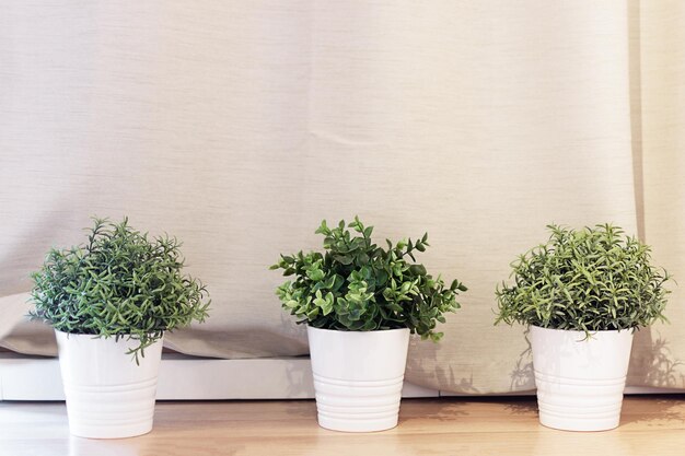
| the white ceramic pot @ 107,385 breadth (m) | 0.116 |
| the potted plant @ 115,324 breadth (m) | 0.179 |
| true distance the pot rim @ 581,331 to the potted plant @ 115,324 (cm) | 48.8 |
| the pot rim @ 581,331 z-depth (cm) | 132.0 |
